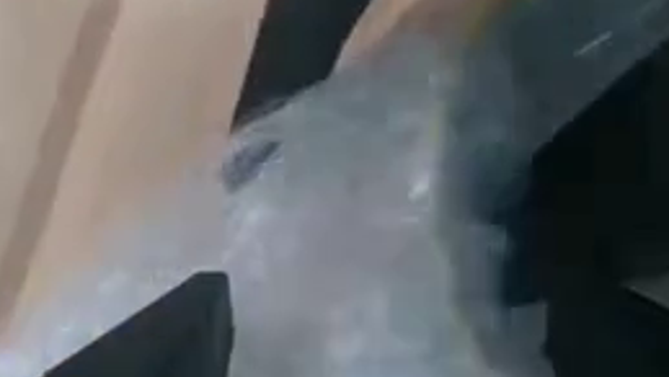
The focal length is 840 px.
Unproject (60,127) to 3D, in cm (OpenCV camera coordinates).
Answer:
(-6.5, -1.4, 19.4)

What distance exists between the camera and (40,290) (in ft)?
0.627

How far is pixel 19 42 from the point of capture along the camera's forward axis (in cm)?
19.1

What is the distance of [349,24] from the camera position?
113mm

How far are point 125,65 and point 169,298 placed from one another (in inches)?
4.69

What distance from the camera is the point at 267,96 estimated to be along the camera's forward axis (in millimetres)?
127

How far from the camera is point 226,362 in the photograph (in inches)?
3.95

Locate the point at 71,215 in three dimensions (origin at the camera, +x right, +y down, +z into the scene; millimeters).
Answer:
(-62, 6, 194)

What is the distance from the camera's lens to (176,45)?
20.6 cm

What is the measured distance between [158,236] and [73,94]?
0.130ft

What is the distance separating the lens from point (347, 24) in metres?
0.113

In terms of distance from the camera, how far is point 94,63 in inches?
7.78

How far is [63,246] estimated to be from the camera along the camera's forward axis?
0.193m

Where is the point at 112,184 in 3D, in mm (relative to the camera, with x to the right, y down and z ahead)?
(-53, -1, 199)
